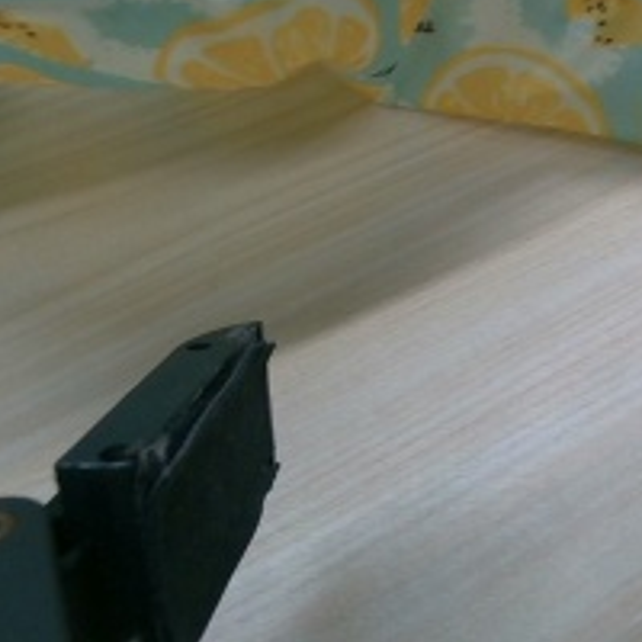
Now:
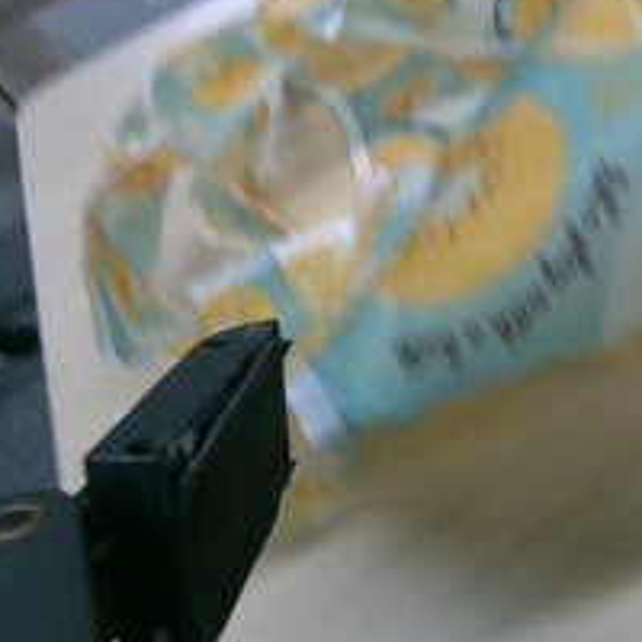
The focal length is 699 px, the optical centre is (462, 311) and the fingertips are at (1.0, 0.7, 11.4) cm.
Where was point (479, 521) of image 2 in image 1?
[74, 304]
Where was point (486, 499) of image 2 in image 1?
[81, 285]
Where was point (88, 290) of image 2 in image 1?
out of view
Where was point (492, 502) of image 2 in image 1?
[88, 288]
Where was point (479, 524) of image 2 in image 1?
[74, 307]
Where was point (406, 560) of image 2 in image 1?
out of view
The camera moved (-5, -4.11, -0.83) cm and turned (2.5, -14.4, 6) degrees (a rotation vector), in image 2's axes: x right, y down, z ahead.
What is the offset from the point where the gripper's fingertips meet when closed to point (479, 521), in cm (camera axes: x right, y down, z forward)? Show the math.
Same point in image 1: (74, 304)
Lens distortion: small
Corrected for the turn = (74, 304) rotated by (-2.5, 14.4, -6) degrees = (282, 362)
Shift in x = 282 - 479 = -197 px
Pixels from centre = 282 - 462 = -180 px
Depth = (focal length × move right - pixels from centre × move ahead) / shift = (699 × (-5) - (-180) × (-0.83)) / (-197) = (-3495 - 149.4) / (-197) = -3644.4 / (-197) = 18.5 cm
Right of the camera = (x - centre x) × depth / focal length = (479 - 462) × 18.5 / 699 = 0.4 cm
Down from the camera = (y - centre y) × depth / focal length = (521 - 311) × 18.5 / 699 = 5.6 cm
Offset = (right, down, depth) - fingertips = (0.4, 5.6, 18.5) - (1.0, 0.7, 11.4) = (-0.6, 4.9, 7.1) cm
Is that point where the fingertips would close? no
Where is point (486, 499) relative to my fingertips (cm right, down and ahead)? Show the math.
Same point in image 1: (81, 285)
Lens distortion: small
Corrected for the turn = (81, 285) rotated by (-2.5, 14.4, -6) degrees = (286, 344)
Shift in x = 286 - 486 = -200 px
Pixels from centre = 286 - 462 = -176 px
Depth = (focal length × move right - pixels from centre × move ahead) / shift = (699 × (-5) - (-176) × (-0.83)) / (-200) = (-3495 - 146.08) / (-200) = -3641.08 / (-200) = 18.2 cm
Right of the camera = (x - centre x) × depth / focal length = (486 - 462) × 18.2 / 699 = 0.6 cm
Down from the camera = (y - centre y) × depth / focal length = (499 - 311) × 18.2 / 699 = 4.9 cm
Offset = (right, down, depth) - fingertips = (0.6, 4.9, 18.2) - (1.0, 0.7, 11.4) = (-0.4, 4.2, 6.8) cm
Is that point where the fingertips would close? no
